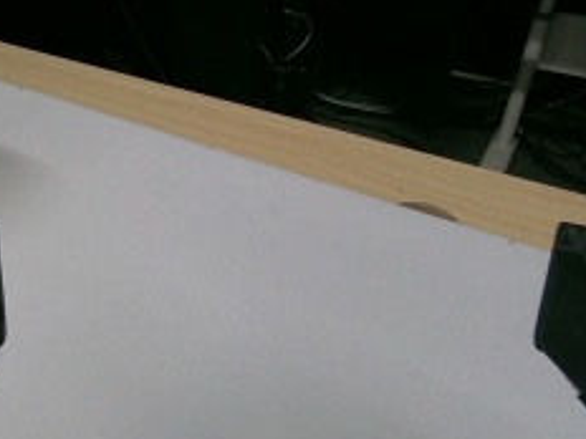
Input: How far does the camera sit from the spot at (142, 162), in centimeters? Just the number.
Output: 36.5
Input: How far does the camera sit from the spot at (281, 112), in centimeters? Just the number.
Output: 167.7
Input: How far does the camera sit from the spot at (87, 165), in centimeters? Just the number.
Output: 36.0
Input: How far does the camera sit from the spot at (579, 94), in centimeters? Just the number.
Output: 180.7
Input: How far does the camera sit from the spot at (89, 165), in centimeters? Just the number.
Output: 36.0
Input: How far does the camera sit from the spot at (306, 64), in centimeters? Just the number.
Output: 167.9
